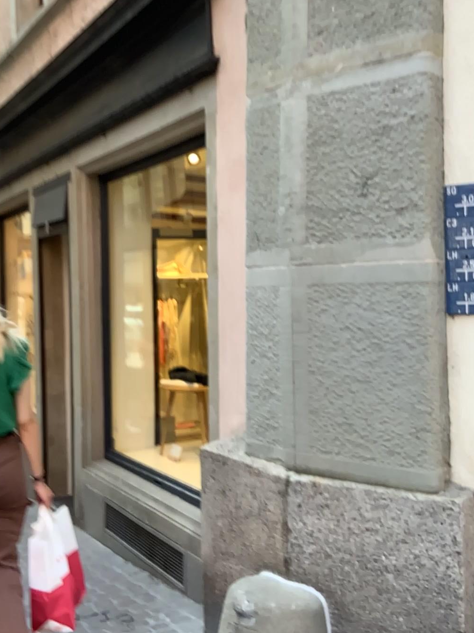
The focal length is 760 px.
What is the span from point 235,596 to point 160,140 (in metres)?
2.54

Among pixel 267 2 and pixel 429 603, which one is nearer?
pixel 429 603

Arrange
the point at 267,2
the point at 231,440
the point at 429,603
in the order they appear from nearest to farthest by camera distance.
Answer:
the point at 429,603, the point at 267,2, the point at 231,440

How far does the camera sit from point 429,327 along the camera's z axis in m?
2.59

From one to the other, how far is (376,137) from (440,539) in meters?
1.39

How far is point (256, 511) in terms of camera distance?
9.92 feet

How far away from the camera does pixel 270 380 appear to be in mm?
3047

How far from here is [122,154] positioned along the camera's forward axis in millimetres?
4633

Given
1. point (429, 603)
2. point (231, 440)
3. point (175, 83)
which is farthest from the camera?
point (175, 83)

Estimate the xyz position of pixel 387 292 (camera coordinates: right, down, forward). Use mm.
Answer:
(524, -84, 2641)

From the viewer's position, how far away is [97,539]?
4.92m

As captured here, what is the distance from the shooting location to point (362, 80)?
2682mm

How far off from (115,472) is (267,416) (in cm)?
211

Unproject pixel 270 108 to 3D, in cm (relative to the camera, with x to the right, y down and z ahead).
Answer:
(14, -84, 303)

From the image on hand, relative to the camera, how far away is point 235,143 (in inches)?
127

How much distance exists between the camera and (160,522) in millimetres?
4262

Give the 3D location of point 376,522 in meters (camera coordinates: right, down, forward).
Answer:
(0.48, 0.71, 2.66)

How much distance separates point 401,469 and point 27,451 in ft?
4.68

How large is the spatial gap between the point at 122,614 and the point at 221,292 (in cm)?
159

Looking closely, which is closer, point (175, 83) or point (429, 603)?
point (429, 603)

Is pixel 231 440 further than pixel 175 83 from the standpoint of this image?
No

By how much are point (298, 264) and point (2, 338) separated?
3.82 ft

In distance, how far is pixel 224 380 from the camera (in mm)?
3431
